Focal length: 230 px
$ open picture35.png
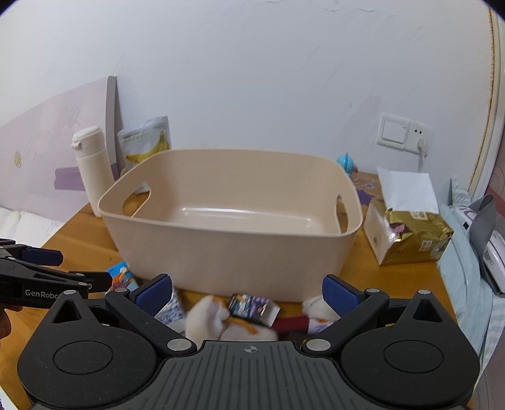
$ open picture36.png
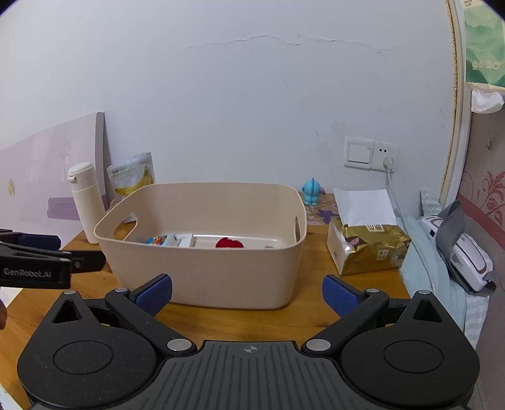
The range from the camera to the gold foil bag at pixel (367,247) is 13.2 in.
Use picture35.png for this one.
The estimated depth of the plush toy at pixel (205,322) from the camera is 7.8 in.
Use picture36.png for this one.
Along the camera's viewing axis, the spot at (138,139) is 26.0 in out.
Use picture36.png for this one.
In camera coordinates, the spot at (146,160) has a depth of 20.7 in.
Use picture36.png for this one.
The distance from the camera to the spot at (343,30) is 17.2 in.
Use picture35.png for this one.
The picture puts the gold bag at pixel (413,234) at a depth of 10.6 in.
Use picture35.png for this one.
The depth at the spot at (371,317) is 2.8 in.
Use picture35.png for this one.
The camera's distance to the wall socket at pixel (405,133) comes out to 19.4 in.
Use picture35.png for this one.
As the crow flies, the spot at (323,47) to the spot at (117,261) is 24.3 in.
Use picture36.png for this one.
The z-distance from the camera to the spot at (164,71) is 21.6 in.
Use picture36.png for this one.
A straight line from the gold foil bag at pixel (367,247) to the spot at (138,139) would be 27.6 in long.
